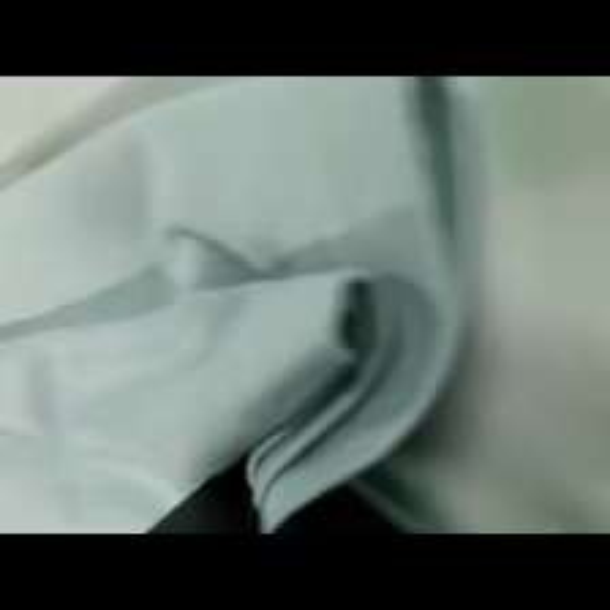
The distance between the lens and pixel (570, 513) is 5.4in.
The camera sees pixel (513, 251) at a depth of 4.9in.
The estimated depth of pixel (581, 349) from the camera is 4.8in.
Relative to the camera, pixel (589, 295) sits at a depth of 4.6in.
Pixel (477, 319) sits 5.3in from the camera.
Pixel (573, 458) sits 5.2in from the camera.
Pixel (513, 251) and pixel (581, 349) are 0.9in apart.
